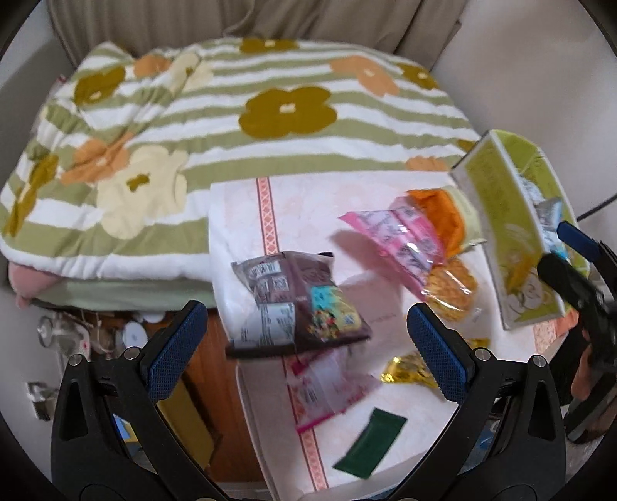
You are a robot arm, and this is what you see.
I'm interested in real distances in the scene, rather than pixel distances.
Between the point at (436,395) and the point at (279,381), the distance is 20.4 centimeters.
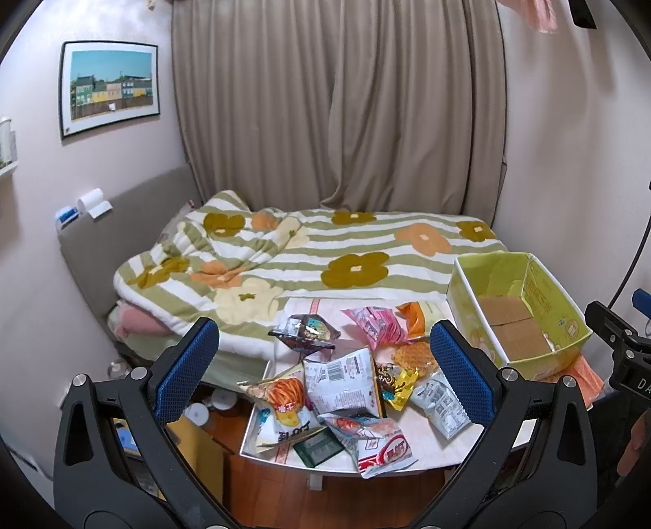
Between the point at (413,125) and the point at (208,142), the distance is 133.2 centimeters.
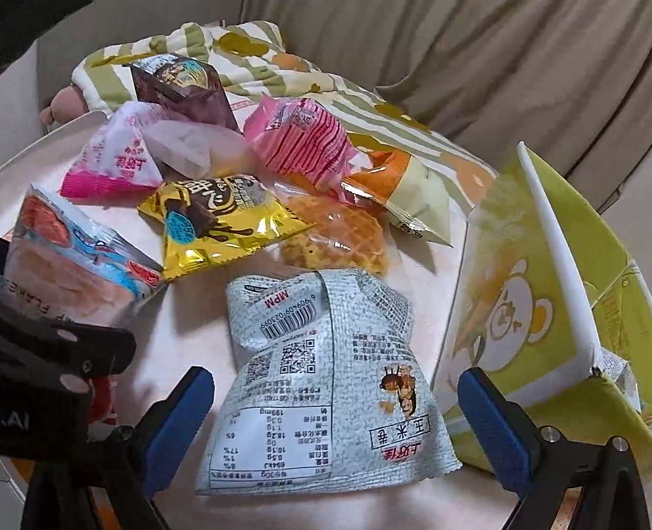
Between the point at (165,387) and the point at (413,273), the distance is 20.3 centimeters.
